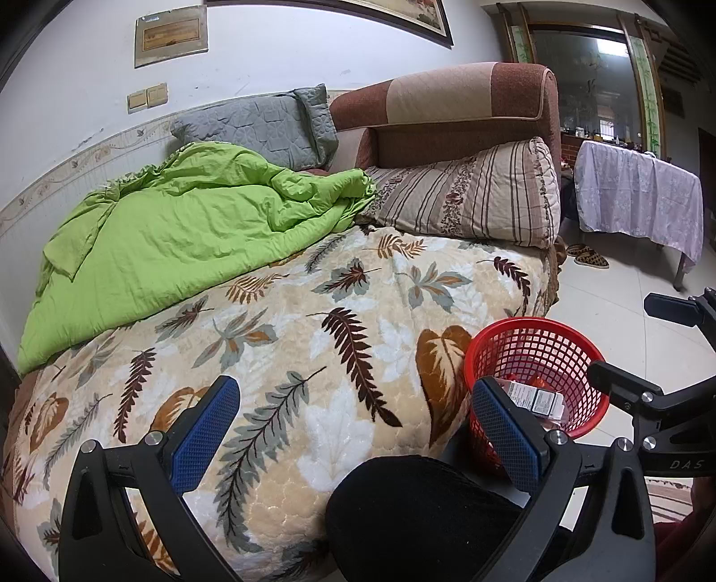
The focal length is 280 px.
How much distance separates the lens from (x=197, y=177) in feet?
2.430

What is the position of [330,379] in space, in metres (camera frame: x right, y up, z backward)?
(-0.033, -0.099, -0.327)

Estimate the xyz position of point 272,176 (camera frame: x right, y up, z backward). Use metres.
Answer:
(-0.276, 0.402, -0.814)

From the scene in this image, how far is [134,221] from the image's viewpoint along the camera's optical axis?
58.2cm

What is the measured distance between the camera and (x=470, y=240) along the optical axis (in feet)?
2.115

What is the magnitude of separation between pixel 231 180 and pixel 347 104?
25.21 inches

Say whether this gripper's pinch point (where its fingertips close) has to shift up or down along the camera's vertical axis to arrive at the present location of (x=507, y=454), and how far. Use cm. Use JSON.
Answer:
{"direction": "down", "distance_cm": 1.9}

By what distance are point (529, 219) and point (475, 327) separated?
0.332m

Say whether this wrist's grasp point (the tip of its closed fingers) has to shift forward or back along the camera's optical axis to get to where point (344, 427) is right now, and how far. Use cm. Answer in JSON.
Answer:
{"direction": "forward", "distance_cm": 14.3}

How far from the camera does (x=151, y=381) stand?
348 mm

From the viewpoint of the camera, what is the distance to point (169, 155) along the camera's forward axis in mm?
769

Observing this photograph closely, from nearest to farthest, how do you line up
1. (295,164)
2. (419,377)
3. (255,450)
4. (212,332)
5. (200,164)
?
(255,450) < (419,377) < (212,332) < (200,164) < (295,164)

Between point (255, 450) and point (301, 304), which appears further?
point (301, 304)

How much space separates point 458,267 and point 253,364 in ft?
1.366

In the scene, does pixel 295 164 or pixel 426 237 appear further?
pixel 295 164

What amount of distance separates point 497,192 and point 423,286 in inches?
13.68

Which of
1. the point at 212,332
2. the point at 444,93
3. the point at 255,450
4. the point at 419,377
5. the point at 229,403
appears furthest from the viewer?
the point at 444,93

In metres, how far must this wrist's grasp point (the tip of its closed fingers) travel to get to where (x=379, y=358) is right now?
0.225

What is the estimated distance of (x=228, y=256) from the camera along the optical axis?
675 mm

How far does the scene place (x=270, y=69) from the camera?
877 mm

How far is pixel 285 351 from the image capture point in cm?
38.4

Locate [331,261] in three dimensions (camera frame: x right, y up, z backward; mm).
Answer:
(-61, 89, -653)

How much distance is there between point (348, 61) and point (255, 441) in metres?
1.664

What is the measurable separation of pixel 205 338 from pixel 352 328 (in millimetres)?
271

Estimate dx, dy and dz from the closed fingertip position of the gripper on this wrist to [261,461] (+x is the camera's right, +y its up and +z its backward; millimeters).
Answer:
(-98, -133, -105)

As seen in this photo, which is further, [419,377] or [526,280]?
[526,280]

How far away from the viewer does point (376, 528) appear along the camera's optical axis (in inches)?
5.53
